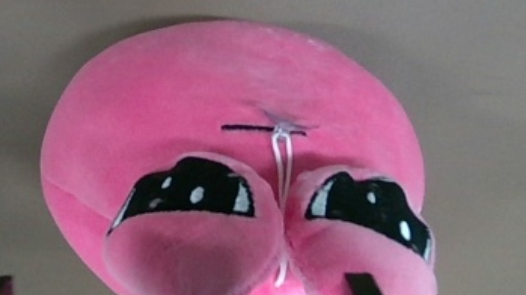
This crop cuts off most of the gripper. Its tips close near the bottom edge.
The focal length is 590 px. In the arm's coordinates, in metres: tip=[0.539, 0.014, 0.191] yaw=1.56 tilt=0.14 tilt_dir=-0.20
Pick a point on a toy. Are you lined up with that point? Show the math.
Toy: pixel (229, 167)
Spot straight below the gripper: (184, 247)
Error right in the picture ≈ 0.014 m
Error up in the picture ≈ 0.014 m
Picture right, in the arm's axes = (cos(yaw), sin(yaw)) = (cos(1.56), sin(1.56)) = (0.011, 1.000)
Picture up, in the arm's axes = (-sin(yaw), cos(yaw)) = (-1.000, 0.011)
Move = error right · picture right + error up · picture up = 0.014 · (0.011, 1.000) + 0.014 · (-1.000, 0.011) = (-0.014, 0.014) m
Target = tip + move = (0.539, 0.014) + (-0.014, 0.014) = (0.525, 0.028) m
Length of the move = √((-0.014)² + 0.014²) = 0.01980 m
Lined up (within 0.02 m)? 0.01980 < 0.02, so yes
